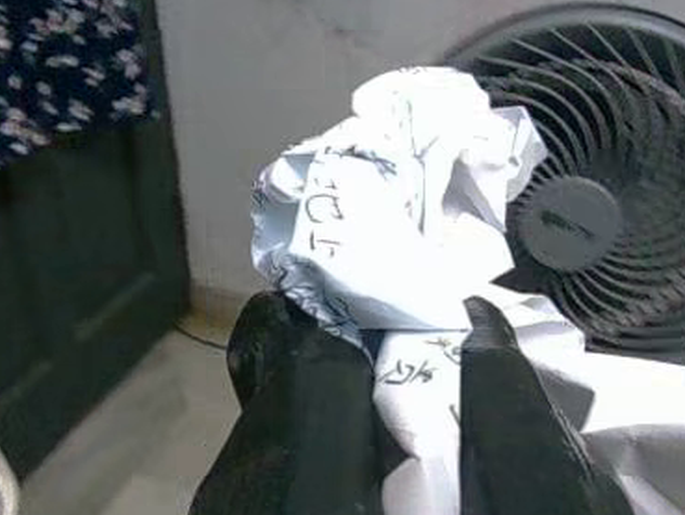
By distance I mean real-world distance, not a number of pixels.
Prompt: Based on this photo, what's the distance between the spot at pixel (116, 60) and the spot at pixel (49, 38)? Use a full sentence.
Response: The Euclidean distance from the spot at pixel (116, 60) to the spot at pixel (49, 38) measures 11 centimeters.

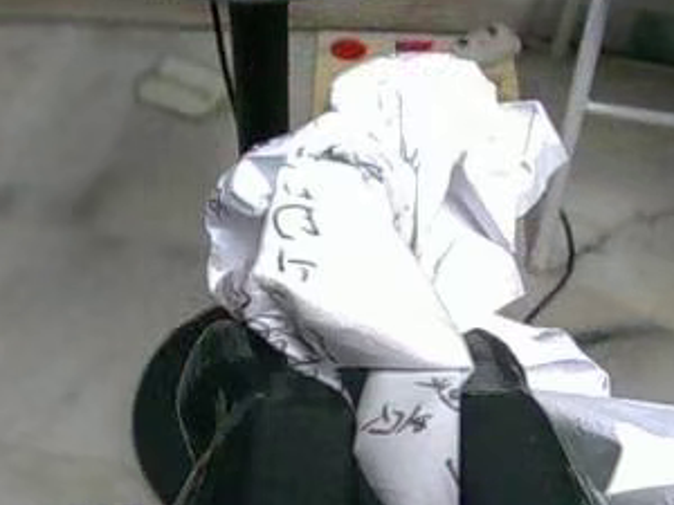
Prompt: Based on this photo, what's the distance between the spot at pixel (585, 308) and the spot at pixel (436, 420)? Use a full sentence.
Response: The Euclidean distance from the spot at pixel (585, 308) to the spot at pixel (436, 420) measures 95 centimeters.

